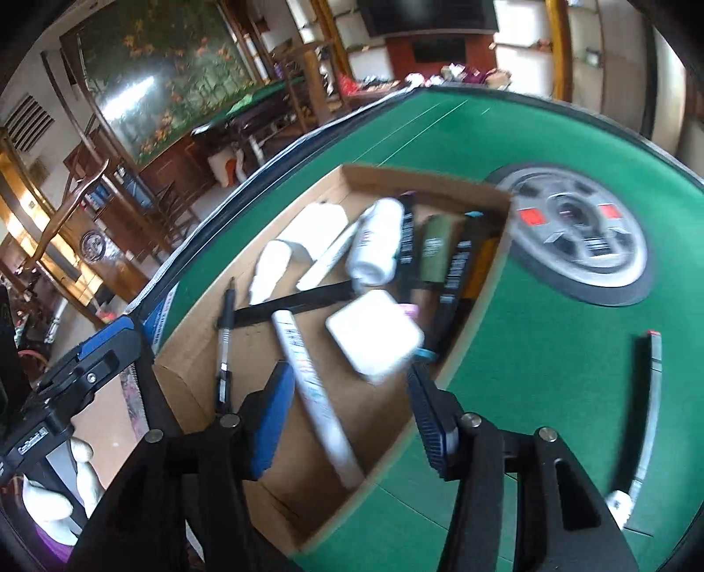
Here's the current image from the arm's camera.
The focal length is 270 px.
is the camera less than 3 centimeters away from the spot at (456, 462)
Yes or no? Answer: no
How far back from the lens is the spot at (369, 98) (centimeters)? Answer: Roughly 152.8 centimeters.
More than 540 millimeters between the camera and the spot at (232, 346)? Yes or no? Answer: no
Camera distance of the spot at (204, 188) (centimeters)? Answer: Approximately 250.2 centimeters.
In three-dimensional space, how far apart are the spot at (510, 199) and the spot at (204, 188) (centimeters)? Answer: Somewhere around 309.0 centimeters.
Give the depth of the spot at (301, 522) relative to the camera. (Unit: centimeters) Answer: Maybe 13.1 centimeters.
